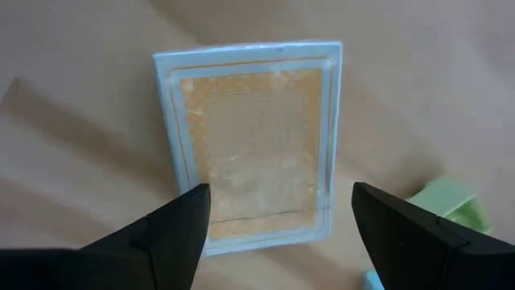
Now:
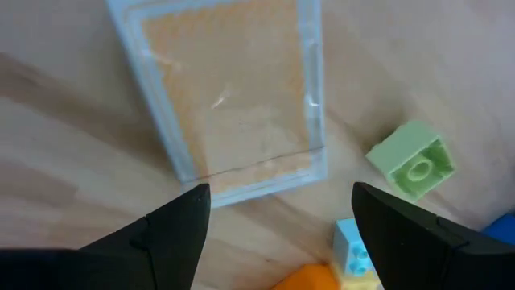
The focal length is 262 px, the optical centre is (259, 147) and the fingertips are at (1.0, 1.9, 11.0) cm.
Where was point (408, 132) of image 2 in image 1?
[438, 189]
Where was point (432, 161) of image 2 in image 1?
[466, 219]
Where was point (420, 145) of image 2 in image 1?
[452, 204]
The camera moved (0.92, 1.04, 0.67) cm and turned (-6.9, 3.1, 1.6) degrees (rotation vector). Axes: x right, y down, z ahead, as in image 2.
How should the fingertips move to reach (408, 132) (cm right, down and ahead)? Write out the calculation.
Same point in image 1: (438, 189)
Lens distortion: small
Without the rotation = (438, 189) rotated by (6.9, -3.1, -1.6) degrees = (417, 152)
Shift in y = 152 - 132 = 20 px
Pixels from centre = 152 - 147 = 5 px
Depth = (focal length · move down - pixels from centre · move ahead) / shift = (262 · 1.04 - 5 · 0.67) / 20 = (272.48 - 3.35) / 20 = 269.13 / 20 = 13.5 cm
Right of the camera = (x - centre x) · depth / focal length = (408 - 259) · 13.5 / 262 = 7.7 cm
Down from the camera = (y - centre y) · depth / focal length = (132 - 147) · 13.5 / 262 = -0.8 cm
Offset = (right, down, depth) - fingertips = (7.7, -0.8, 13.5) - (1.0, 1.9, 11.0) = (6.7, -2.7, 2.5) cm
Is that point where the fingertips would close? no
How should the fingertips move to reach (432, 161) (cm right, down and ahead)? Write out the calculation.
Same point in image 1: (466, 219)
Lens distortion: small
Without the rotation = (466, 219) rotated by (6.9, -3.1, -1.6) degrees = (441, 179)
Shift in y = 179 - 161 = 18 px
Pixels from centre = 179 - 147 = 32 px
Depth = (focal length · move down - pixels from centre · move ahead) / shift = (262 · 1.04 - 32 · 0.67) / 18 = (272.48 - 21.44) / 18 = 251.04 / 18 = 13.9 cm
Right of the camera = (x - centre x) · depth / focal length = (432 - 259) · 13.9 / 262 = 9.2 cm
Down from the camera = (y - centre y) · depth / focal length = (161 - 147) · 13.9 / 262 = 0.7 cm
Offset = (right, down, depth) - fingertips = (9.2, 0.7, 13.9) - (1.0, 1.9, 11.0) = (8.2, -1.2, 2.9) cm
Is that point where the fingertips would close? no
